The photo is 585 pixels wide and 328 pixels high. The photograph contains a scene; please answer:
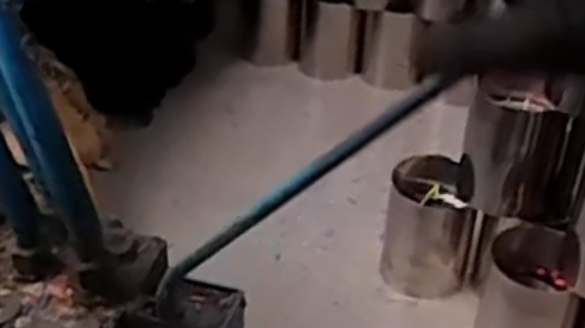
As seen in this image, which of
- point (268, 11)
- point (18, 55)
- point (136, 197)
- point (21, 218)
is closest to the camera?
point (18, 55)

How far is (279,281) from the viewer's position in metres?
1.284

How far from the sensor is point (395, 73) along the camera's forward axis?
5.786 feet

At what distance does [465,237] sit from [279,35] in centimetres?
68.9

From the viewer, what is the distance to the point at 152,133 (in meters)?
1.571

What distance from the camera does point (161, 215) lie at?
1.442m

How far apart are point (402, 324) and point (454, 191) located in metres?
0.203

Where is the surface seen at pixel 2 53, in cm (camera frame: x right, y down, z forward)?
(-19.8, -7.5, 62.9)

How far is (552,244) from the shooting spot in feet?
3.791

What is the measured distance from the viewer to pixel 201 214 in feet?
4.777

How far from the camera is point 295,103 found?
1683 millimetres

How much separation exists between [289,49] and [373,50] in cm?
16.6

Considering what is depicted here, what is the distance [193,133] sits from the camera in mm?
1593

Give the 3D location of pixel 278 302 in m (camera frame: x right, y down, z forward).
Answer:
(-0.019, 0.187, 1.248)

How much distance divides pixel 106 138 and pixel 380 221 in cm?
47.0

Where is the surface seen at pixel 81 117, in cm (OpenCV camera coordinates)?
(-33.8, -7.4, 147.9)

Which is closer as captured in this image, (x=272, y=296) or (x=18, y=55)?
(x=18, y=55)

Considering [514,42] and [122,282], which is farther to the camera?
[122,282]

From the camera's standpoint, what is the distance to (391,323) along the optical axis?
1.241m

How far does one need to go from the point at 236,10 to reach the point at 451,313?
743 mm

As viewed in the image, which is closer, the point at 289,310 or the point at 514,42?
the point at 514,42

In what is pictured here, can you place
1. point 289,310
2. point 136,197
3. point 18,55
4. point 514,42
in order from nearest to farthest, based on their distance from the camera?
point 514,42
point 18,55
point 289,310
point 136,197
